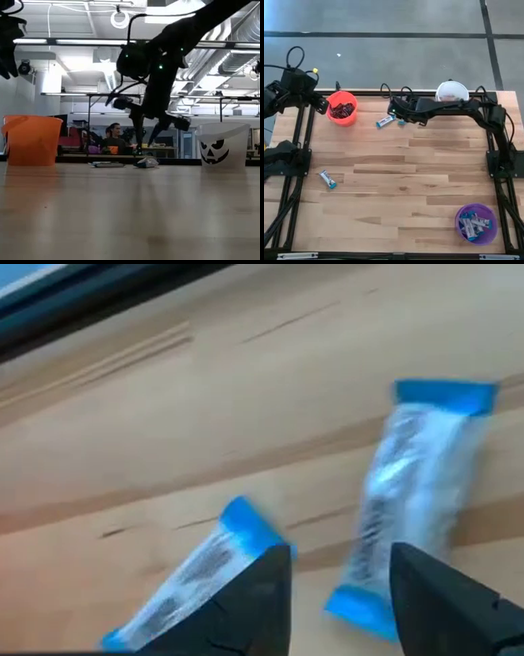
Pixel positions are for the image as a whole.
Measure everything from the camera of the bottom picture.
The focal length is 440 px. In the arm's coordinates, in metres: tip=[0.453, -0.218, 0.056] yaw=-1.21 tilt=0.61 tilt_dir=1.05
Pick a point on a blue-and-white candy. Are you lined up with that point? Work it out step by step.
Blue-and-white candy: pixel (414, 500)
Going straight down, the gripper lands at: (398, 551)
Gap right in the picture ~ 0.010 m
Gap up in the picture ~ 0.018 m
Picture right, in the arm's axes = (cos(yaw), sin(yaw)) = (cos(-1.21), sin(-1.21)) = (0.353, -0.936)
Picture up, in the arm's axes = (-sin(yaw), cos(yaw)) = (0.936, 0.353)
Move = gap right * picture right + gap up * picture up = 0.010 * (0.353, -0.936) + 0.018 * (0.936, 0.353) = (0.020, -0.003) m
Target = tip + move = (0.453, -0.218) + (0.020, -0.003) = (0.473, -0.221) m
Distance to move = sqrt(0.020**2 + (-0.003)**2) = 0.02022 m
Lined up (within 0.02 m)? 0.02022 >= 0.02, so no
